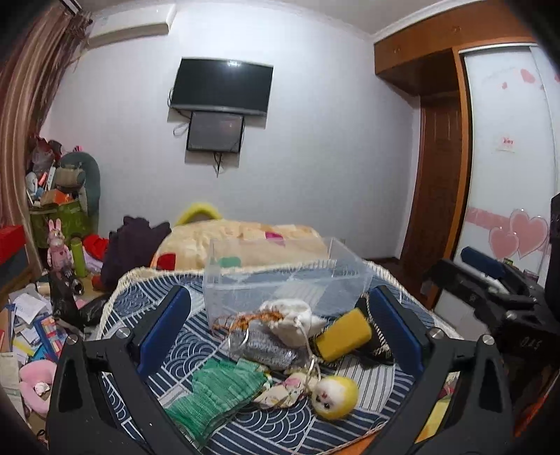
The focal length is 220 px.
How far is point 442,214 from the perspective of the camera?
5.476 ft

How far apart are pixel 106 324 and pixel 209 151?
4.529ft

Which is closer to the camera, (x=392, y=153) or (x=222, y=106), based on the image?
(x=222, y=106)

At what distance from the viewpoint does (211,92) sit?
1265 millimetres

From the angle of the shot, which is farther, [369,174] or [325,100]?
[369,174]

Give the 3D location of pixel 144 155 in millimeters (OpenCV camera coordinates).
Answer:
(-1007, -528, 1301)

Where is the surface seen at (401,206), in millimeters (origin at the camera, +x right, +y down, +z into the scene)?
(1362, -229, 2147)

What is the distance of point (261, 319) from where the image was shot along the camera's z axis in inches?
8.89

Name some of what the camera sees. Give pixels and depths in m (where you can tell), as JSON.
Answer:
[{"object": "beige blanket", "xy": [245, 245], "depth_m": 0.404}, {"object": "yellow sponge", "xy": [345, 334], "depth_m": 0.216}, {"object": "yellow-headed doll", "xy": [333, 392], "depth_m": 0.146}, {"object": "silver sparkly pouch", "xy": [266, 347], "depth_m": 0.209}, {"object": "wardrobe", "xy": [508, 158]}, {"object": "clear plastic bin", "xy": [280, 280]}]

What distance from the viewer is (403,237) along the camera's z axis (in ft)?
7.256

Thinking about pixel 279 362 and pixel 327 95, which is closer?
pixel 279 362

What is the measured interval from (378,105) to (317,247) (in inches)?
78.91

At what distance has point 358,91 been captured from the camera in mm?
1634

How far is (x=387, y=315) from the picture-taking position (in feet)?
0.283

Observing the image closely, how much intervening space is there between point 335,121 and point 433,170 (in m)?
1.161

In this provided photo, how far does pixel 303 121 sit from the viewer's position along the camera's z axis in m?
1.585

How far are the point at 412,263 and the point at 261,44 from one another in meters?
2.594

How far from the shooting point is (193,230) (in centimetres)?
83.2
